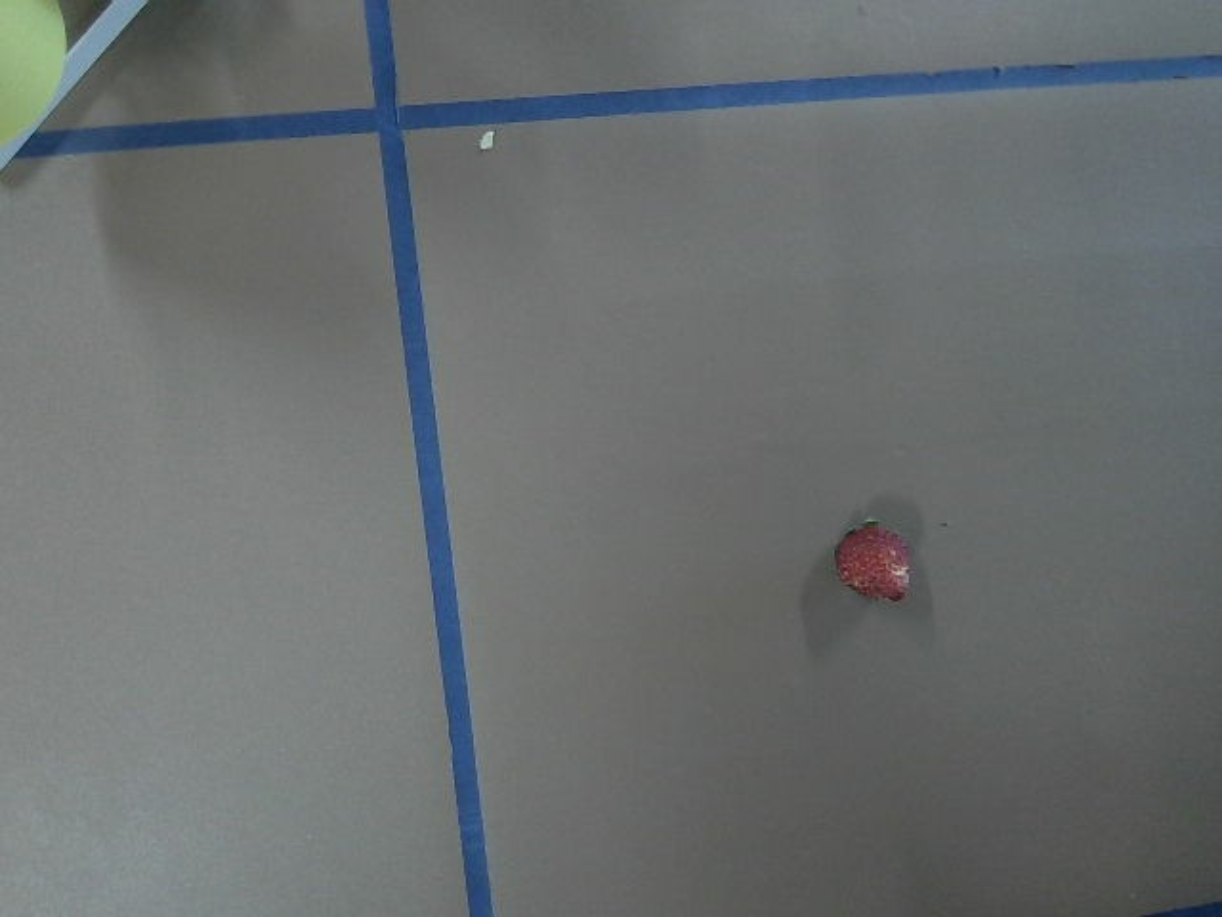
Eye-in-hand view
Across the image, toward the small red strawberry at (871, 554), which way does the yellow cup at (20, 106) need to go? Left or right? Format: JSON
Answer: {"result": "right"}
width of the small red strawberry at (871, 554) less than 14 millimeters? Format: JSON
Answer: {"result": false}
With respect to the picture, does the yellow cup at (20, 106) head down or up to reach the small red strawberry at (871, 554)? Format: JSON
Answer: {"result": "down"}
